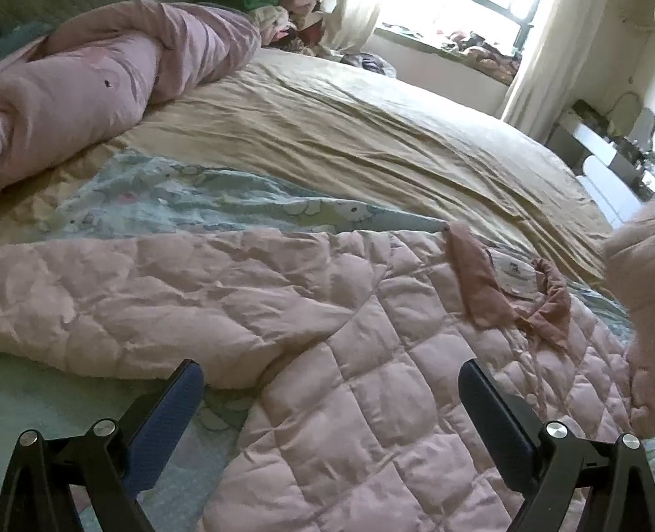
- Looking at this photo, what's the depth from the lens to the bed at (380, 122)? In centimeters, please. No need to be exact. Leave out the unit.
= 74
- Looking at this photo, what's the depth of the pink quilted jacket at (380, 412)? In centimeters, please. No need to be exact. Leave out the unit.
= 23
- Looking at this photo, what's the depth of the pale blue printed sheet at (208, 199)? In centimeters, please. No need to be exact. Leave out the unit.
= 41
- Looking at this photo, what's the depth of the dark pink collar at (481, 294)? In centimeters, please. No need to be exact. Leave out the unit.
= 34
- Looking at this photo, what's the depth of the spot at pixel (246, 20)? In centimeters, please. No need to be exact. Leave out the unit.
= 72
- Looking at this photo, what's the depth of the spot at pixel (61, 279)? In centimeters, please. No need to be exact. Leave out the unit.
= 24
